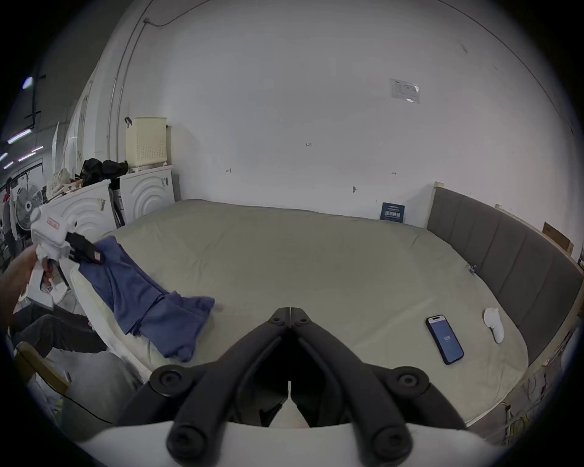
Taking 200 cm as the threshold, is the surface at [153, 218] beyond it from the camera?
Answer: No
